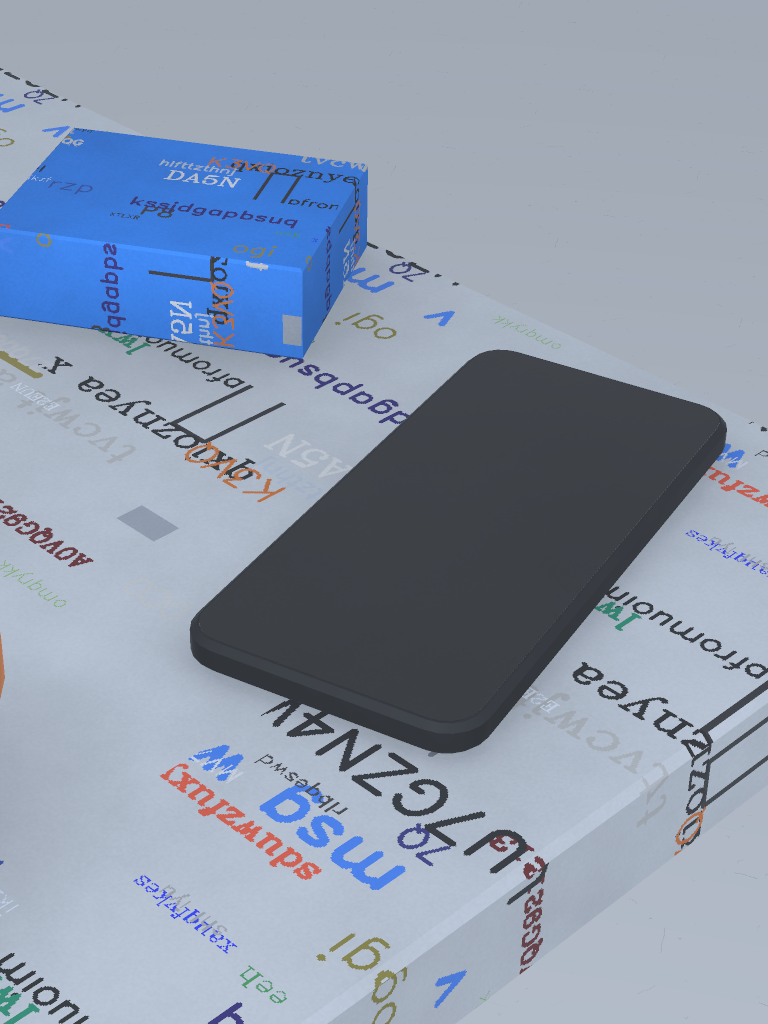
Say the depth of the phone at [461, 550]. [inches]
It's 19.7 in away.

From this vantage point, how far off is the box at [183, 241], in inches?
Its depth is about 22.9 in.

Checking: how far is pixel [540, 513] from my camera right now, in inches?
I'd estimate 20.2 in.

